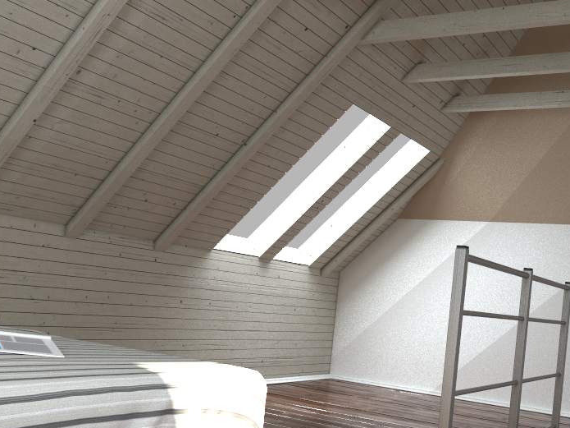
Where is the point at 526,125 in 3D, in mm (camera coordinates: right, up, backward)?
(1565, 572, -4660)

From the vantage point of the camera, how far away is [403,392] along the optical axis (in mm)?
5151

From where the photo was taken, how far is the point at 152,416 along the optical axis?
4.24ft

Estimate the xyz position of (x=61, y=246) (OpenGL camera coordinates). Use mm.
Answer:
(-1059, -161, -3500)

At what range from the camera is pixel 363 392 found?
194 inches

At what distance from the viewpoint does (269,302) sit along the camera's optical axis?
4934 millimetres

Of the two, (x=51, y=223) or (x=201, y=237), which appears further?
(x=201, y=237)

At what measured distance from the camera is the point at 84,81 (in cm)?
293

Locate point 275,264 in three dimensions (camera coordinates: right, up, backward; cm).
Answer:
(-7, -35, -498)

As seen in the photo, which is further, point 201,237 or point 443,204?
point 443,204

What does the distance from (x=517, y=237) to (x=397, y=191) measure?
91 centimetres

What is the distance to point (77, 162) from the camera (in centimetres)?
324

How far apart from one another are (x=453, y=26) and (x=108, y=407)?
2.61 m

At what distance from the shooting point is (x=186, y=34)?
3.02 m

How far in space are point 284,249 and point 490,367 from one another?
5.57 ft

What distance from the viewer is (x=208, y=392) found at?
1.44 m

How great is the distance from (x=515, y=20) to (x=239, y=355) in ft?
8.69

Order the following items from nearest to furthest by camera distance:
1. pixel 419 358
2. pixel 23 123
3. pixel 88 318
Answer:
pixel 23 123, pixel 88 318, pixel 419 358

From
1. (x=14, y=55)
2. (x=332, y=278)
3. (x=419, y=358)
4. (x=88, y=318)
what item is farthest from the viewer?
(x=332, y=278)

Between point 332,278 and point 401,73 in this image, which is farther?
point 332,278

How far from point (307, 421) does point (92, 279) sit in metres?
1.29

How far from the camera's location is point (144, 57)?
9.83 ft

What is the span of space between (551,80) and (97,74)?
111 inches
